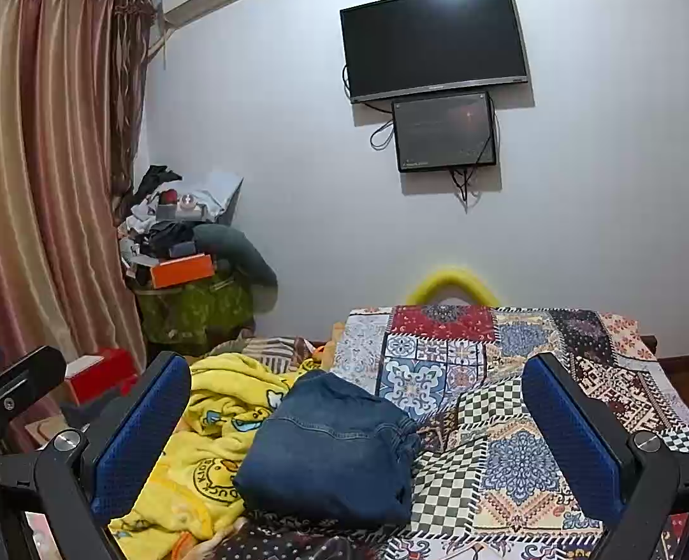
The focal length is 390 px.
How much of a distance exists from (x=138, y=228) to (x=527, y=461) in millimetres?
1907

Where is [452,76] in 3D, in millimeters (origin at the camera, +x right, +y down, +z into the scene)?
(412, -771, 1313)

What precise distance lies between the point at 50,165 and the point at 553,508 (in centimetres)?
206.4

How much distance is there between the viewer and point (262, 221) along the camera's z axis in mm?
1888

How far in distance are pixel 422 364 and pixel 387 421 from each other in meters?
0.234

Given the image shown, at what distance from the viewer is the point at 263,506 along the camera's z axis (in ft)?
1.543

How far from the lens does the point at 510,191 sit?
143.3 centimetres

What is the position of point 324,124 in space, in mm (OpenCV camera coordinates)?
(-93, -686, 1637)

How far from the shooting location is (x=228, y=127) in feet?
5.965

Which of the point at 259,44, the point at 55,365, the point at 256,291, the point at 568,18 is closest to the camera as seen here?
the point at 55,365

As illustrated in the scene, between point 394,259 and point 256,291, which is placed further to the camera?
point 256,291

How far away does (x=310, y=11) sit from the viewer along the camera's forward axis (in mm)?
1495

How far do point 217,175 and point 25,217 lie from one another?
0.986 meters

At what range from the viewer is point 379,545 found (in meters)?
0.405

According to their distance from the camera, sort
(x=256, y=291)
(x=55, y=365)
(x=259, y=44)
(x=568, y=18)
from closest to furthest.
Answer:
(x=55, y=365), (x=568, y=18), (x=259, y=44), (x=256, y=291)

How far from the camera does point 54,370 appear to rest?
238mm

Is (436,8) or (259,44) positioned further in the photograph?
(259,44)

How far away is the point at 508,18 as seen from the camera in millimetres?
1158

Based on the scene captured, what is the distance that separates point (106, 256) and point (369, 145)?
1341mm

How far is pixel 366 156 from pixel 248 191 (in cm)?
63.7

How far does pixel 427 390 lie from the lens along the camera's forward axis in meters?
0.758

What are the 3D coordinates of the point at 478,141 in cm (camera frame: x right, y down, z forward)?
(50.9, -51.7, 135.4)

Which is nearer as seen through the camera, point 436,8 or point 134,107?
point 436,8
